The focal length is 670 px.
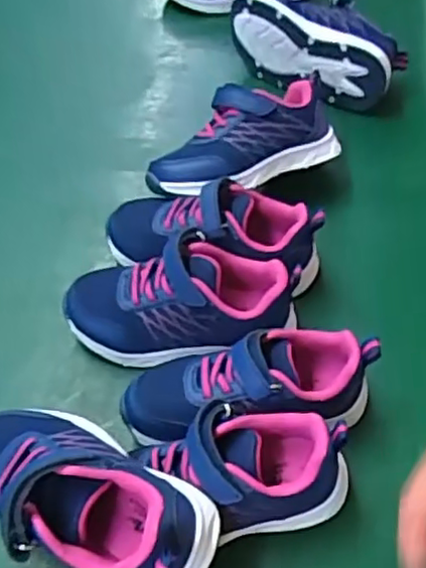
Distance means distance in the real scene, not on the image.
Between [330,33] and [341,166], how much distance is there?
0.455ft

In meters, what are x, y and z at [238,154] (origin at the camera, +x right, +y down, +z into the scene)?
(0.022, -0.100, 0.556)

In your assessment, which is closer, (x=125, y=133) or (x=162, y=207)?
(x=162, y=207)

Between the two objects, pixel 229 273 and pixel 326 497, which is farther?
pixel 229 273

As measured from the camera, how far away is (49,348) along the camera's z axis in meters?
0.539

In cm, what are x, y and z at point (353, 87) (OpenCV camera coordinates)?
(13.8, -18.6, 67.3)

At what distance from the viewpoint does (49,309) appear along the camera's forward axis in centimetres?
56.7

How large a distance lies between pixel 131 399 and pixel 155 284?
8.5 cm

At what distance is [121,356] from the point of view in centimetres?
50.8

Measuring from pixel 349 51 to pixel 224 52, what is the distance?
6.48 inches

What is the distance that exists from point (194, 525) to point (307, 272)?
249 millimetres

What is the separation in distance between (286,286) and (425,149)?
28.2 cm

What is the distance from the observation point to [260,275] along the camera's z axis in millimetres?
500

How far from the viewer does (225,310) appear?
1.559 ft

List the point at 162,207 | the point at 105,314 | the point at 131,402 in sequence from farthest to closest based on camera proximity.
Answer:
the point at 162,207, the point at 105,314, the point at 131,402

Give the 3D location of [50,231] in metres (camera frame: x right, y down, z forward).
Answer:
(-0.138, -0.042, 0.608)

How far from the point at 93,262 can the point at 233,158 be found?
0.146 m

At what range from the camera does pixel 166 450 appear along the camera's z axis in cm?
41.2

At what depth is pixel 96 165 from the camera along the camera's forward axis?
669 mm

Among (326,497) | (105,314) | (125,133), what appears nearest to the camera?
(326,497)

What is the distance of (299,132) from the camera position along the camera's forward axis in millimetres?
577

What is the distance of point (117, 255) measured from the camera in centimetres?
56.1
